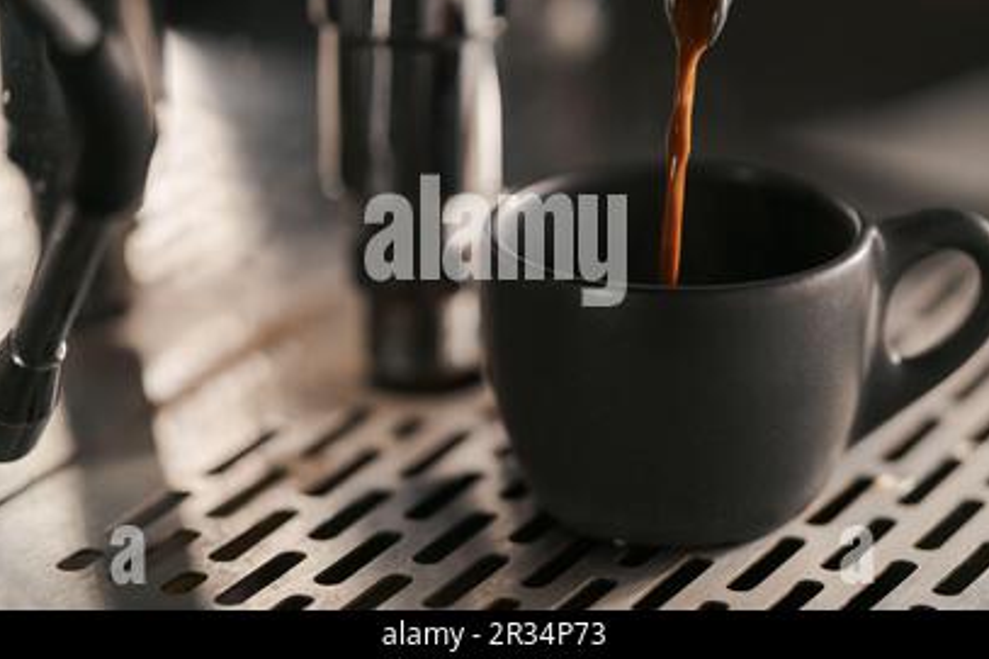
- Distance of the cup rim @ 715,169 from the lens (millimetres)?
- About 461 millimeters.
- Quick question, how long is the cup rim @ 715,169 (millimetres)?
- Approximately 65 millimeters.
